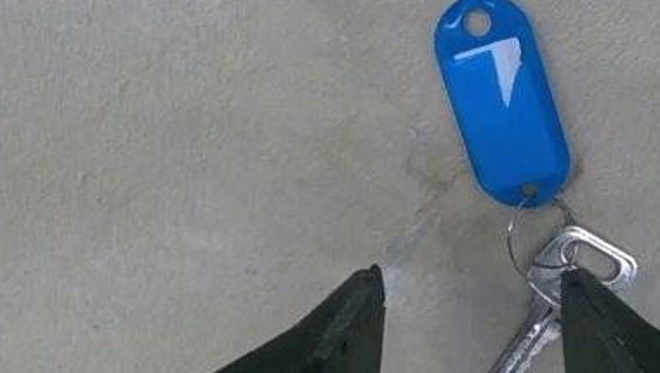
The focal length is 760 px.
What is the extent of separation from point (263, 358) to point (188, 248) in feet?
0.312

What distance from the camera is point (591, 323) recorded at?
0.105 meters

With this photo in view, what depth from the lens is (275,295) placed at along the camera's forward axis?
0.628 ft

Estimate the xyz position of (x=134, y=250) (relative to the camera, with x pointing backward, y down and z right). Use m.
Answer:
(-0.195, 0.015, -0.045)

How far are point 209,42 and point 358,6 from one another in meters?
0.035

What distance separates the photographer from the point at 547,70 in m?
0.162

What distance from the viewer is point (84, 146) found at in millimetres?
189

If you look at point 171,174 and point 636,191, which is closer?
point 636,191

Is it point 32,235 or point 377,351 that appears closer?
point 377,351

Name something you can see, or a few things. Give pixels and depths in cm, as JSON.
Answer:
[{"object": "blue tag", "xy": [502, 96], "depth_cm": 15.8}, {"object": "silver key", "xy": [528, 332], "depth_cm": 18.1}]

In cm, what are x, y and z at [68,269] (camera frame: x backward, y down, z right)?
(-20.0, 2.0, -6.2)

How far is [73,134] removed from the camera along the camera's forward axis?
18.9 cm

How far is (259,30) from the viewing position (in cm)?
17.3

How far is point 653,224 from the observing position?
168mm

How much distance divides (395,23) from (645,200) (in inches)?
2.79

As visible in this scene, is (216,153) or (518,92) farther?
(216,153)

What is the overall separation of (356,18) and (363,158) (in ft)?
0.106

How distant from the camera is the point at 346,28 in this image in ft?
0.554
